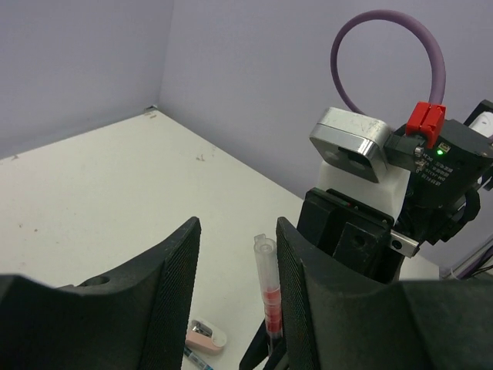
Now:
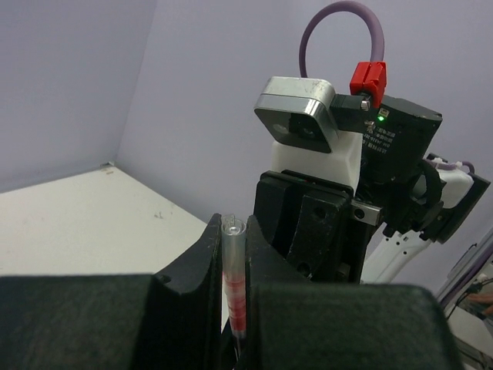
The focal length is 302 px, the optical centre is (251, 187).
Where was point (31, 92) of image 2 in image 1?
[70, 40]
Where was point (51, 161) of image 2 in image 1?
[99, 108]
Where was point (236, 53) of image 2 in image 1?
out of view
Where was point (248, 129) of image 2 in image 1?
[288, 66]
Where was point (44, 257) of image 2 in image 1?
[100, 200]
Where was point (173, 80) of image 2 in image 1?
[208, 14]
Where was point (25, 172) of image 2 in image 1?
[77, 120]
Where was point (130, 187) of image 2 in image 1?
[173, 131]
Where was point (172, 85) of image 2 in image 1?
[207, 20]
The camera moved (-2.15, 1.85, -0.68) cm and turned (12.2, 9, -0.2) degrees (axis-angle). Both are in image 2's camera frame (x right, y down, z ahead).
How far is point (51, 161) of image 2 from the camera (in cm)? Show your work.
In image 1: (99, 108)
Lens distortion: small
Corrected for the turn = (99, 108) rotated by (-12.2, -9, 0.2) degrees = (41, 169)
Parallax in x = 41 - 51 = -10 px
Pixels from centre = 41 - 251 = -210 px
Depth = (focal length × move right - pixels from centre × move ahead) / parallax = (302 × (-2.15) - (-210) × (-0.68)) / (-10) = (-649.3 - 142.8) / (-10) = -792.1 / (-10) = 79.2 cm
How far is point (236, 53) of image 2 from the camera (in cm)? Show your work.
In image 1: out of view, so can't triangulate
Depth ≈ 80.1 cm
